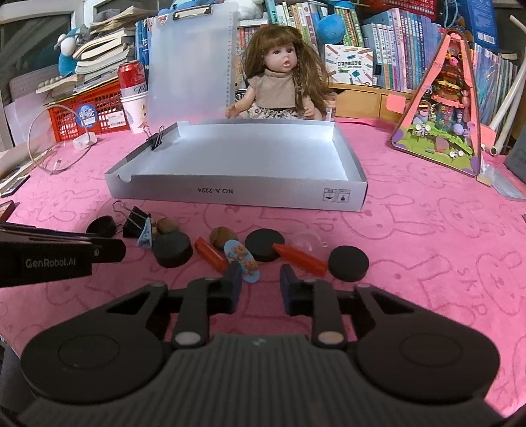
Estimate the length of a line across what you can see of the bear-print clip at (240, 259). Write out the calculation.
Physical span ≈ 4.0 cm
Edges: (226, 241), (258, 280)
Span in pixels = √((258 - 226)² + (280 - 241)²) = 50 px
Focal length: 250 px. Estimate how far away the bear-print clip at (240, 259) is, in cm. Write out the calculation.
Depth = focal length · physical span / span in pixels = 250 · 4.0 / 50 = 20.0 cm
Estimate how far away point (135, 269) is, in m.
0.18
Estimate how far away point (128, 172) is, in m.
0.30
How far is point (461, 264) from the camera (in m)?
0.17
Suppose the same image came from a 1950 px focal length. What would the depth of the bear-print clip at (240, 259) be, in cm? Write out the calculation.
Depth = focal length · physical span / span in pixels = 1950 · 4.0 / 50 = 156.0 cm
